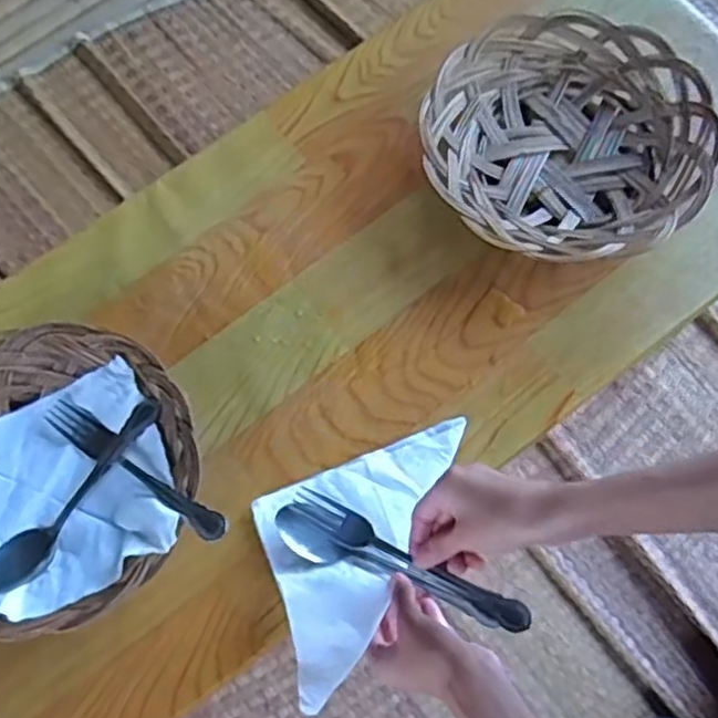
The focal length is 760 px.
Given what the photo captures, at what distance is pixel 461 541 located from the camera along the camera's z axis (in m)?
0.483

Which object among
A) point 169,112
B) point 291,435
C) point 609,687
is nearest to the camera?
point 291,435

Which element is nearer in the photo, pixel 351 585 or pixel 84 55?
pixel 351 585

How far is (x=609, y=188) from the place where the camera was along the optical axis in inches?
26.25

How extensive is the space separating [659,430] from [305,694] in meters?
0.565

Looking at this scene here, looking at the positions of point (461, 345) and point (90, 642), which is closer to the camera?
point (90, 642)

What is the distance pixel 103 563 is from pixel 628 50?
607 millimetres

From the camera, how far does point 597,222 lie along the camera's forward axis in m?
0.645

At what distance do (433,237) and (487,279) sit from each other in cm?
5.9

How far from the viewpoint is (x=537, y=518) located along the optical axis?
440 mm

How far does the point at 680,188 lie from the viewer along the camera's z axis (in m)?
0.636

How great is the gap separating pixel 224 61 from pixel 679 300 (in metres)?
0.786

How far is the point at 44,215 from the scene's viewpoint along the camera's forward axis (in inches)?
42.10

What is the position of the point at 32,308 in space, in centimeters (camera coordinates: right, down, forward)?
(-27.4, -4.1, 65.9)

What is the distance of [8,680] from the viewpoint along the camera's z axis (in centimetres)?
55.3

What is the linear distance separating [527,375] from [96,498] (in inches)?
13.84

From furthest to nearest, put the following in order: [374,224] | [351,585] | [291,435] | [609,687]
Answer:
[609,687], [374,224], [291,435], [351,585]

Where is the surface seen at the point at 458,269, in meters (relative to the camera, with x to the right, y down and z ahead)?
(0.084, -0.074, 0.649)

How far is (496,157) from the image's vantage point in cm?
68.1

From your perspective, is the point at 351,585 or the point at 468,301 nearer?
the point at 351,585

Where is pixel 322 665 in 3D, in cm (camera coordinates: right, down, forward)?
(-2.6, 21.9, 52.3)

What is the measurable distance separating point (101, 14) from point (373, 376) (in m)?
0.872

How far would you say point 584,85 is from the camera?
2.297 ft
